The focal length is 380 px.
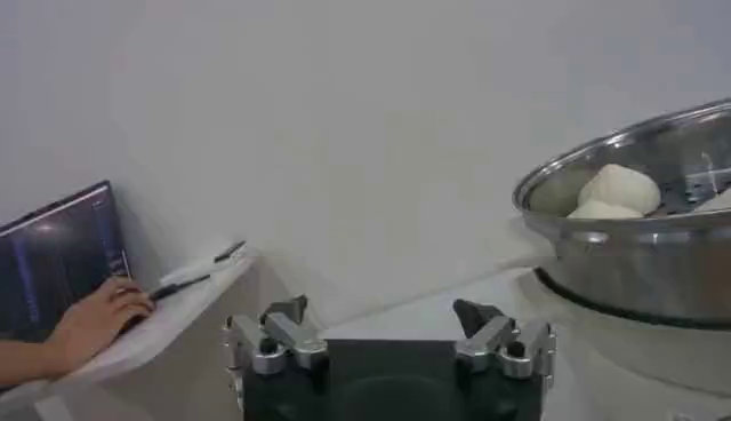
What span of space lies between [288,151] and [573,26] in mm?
520

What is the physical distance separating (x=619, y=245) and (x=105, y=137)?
0.894 metres

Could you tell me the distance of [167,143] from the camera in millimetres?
753

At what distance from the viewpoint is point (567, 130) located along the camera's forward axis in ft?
2.057

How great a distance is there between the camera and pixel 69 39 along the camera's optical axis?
736 millimetres

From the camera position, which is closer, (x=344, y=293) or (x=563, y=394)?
(x=563, y=394)

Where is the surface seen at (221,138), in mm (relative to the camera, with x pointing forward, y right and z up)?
(732, -277, 140)

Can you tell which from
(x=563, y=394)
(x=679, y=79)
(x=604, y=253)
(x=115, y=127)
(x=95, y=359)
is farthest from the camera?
(x=115, y=127)

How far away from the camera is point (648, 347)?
0.261 metres

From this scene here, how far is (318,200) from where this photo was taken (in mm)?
728

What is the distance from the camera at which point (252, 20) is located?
2.195 ft

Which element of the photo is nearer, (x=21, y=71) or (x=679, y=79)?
(x=679, y=79)

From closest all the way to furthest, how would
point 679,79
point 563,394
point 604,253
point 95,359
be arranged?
1. point 604,253
2. point 563,394
3. point 95,359
4. point 679,79

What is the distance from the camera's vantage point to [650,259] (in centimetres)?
22.3

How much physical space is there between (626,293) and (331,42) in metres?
0.582

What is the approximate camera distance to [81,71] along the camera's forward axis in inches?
29.43

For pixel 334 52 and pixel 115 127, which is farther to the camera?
pixel 115 127

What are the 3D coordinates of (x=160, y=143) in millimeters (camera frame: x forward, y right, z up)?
(755, -408, 136)

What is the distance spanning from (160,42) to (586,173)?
0.749 m

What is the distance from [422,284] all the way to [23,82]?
911 millimetres

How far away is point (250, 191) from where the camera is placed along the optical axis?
746 mm

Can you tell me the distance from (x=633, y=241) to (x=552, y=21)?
19.70 inches

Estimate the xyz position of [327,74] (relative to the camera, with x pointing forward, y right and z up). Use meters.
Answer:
(0.670, -0.064, 0.242)
